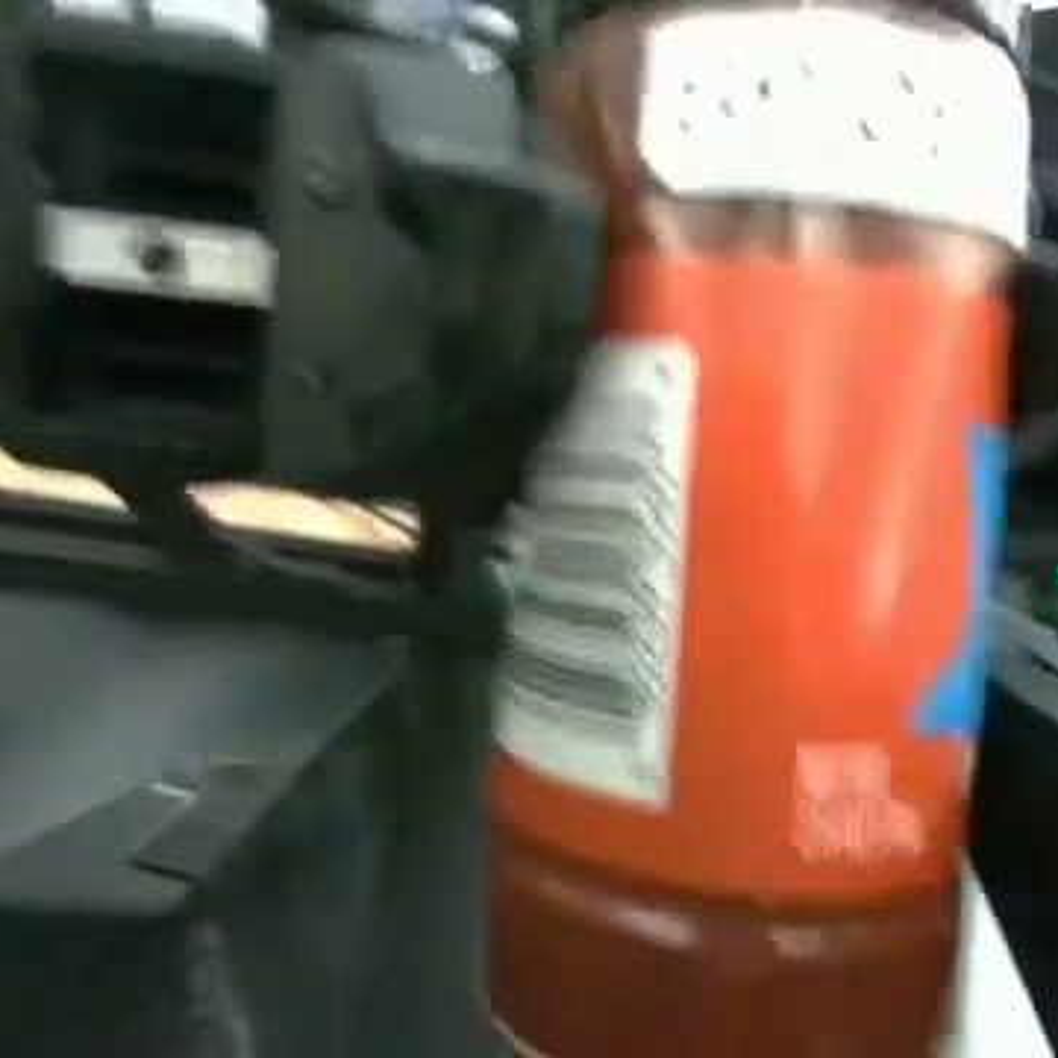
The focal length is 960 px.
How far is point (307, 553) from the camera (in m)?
0.576
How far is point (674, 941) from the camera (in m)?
0.081
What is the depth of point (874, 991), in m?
0.082
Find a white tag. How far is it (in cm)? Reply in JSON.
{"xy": [815, 104], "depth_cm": 7.4}
